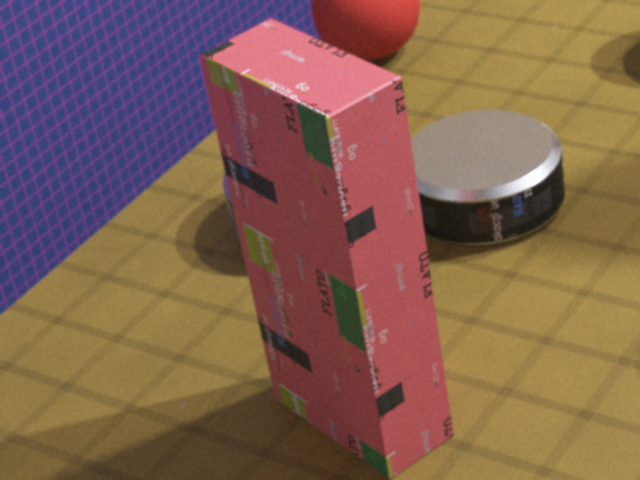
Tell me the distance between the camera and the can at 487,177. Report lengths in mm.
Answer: The depth is 850 millimeters.
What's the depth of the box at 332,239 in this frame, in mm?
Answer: The box at 332,239 sits about 669 millimeters away.
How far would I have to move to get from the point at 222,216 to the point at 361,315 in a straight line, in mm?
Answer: Close to 257 millimeters.
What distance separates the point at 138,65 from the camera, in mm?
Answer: About 1191 millimeters.
